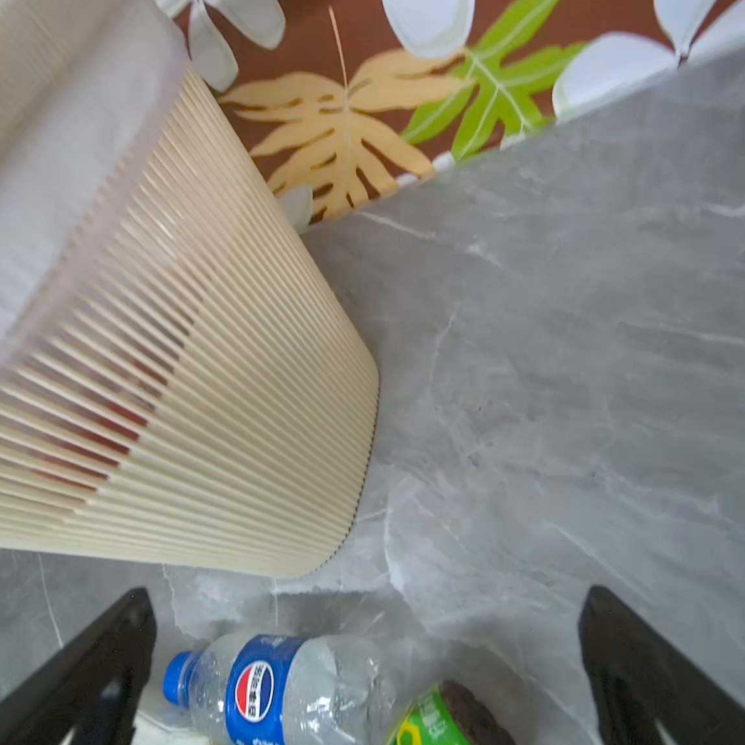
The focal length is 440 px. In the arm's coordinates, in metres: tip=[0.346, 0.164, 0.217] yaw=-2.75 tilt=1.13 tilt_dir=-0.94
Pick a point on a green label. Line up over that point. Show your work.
Green label: pixel (429, 714)
Going straight down, the gripper lands at: (526, 657)
Gap right in the image ≈ -0.040 m
Gap up in the image ≈ -0.024 m
Image right, in the arm's axes = (cos(yaw), sin(yaw)) = (cos(-2.75), sin(-2.75)) = (-0.924, -0.382)
Image up, in the arm's axes = (-sin(yaw), cos(yaw)) = (0.382, -0.924)
Move = gap right · image right + gap up · image up = -0.040 · (-0.924, -0.382) + (-0.024) · (0.382, -0.924) = (0.028, 0.037) m
Goal = tip + move = (0.346, 0.164) + (0.028, 0.037) = (0.374, 0.201) m
Distance to move = √(0.028² + 0.037²) = 0.046 m
Lined up before the move (within 0.02 m)? 0.046 ≥ 0.02, so no
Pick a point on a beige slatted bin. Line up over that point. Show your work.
Beige slatted bin: pixel (93, 377)
Going straight down, the gripper lands at: (526, 657)
Gap right in the image ≈ -0.090 m
Gap up in the image ≈ 0.070 m
Image right, in the arm's axes = (cos(yaw), sin(yaw)) = (cos(-2.75), sin(-2.75)) = (-0.924, -0.382)
Image up, in the arm's axes = (-sin(yaw), cos(yaw)) = (0.382, -0.924)
Move = gap right · image right + gap up · image up = -0.090 · (-0.924, -0.382) + 0.070 · (0.382, -0.924) = (0.110, -0.030) m
Goal = tip + move = (0.346, 0.164) + (0.110, -0.030) = (0.456, 0.134) m
Distance to move = √(0.110² + (-0.030)²) = 0.114 m
Lined up before the move (within 0.02 m)? 0.114 ≥ 0.02, so no
